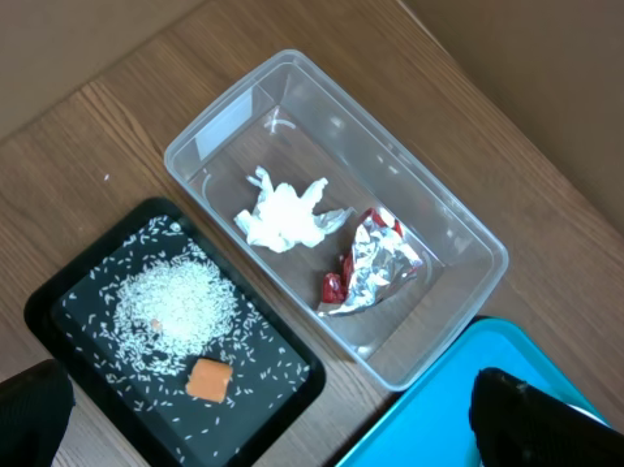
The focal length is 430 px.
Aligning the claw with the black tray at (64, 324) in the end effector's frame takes 22 centimeters to the left and 21 centimeters down.
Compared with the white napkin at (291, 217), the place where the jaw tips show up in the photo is lower.
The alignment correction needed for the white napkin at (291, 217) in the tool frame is 2 centimeters to the right and 11 centimeters down.
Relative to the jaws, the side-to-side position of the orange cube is 7 centimeters to the left.
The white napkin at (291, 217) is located 37 centimeters from the end effector's fingertips.
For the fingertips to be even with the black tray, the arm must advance 29 centimeters.
